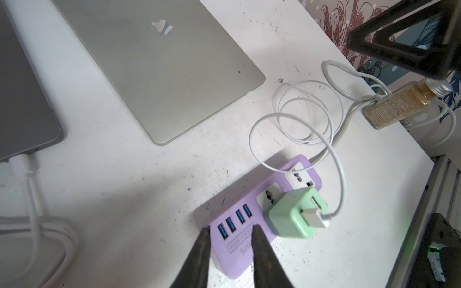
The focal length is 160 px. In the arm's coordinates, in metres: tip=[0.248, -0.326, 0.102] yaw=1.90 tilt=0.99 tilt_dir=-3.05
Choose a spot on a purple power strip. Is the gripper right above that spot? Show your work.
Purple power strip: at (232, 261)
Spot straight below the gripper: (201, 231)
Gap right in the image ≈ 0.024 m
Gap up in the image ≈ -0.023 m
Image right, in the arm's axes = (cos(yaw), sin(yaw)) = (cos(1.90), sin(1.90)) = (-0.323, 0.946)
Image up, in the arm's axes = (-sin(yaw), cos(yaw)) = (-0.946, -0.323)
Move = gap right × image right + gap up × image up = 0.024 × (-0.323, 0.946) + (-0.023) × (-0.946, -0.323) = (0.014, 0.030) m
Target = tip + move = (0.248, -0.326) + (0.014, 0.030) = (0.262, -0.296) m
Distance to move = √(0.014² + 0.030²) = 0.033 m
Lined up (within 0.02 m)? 0.033 ≥ 0.02, so no
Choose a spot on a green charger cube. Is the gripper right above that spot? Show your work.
Green charger cube: at (289, 219)
Spot straight below the gripper: (201, 231)
Gap right in the image ≈ 0.059 m
Gap up in the image ≈ 0.008 m
Image right, in the arm's axes = (cos(yaw), sin(yaw)) = (cos(1.90), sin(1.90)) = (-0.323, 0.946)
Image up, in the arm's axes = (-sin(yaw), cos(yaw)) = (-0.946, -0.323)
Move = gap right × image right + gap up × image up = 0.059 × (-0.323, 0.946) + 0.008 × (-0.946, -0.323) = (-0.027, 0.053) m
Target = tip + move = (0.248, -0.326) + (-0.027, 0.053) = (0.221, -0.273) m
Distance to move = √((-0.027)² + 0.053²) = 0.059 m
Lined up (within 0.02 m)? 0.059 ≥ 0.02, so no
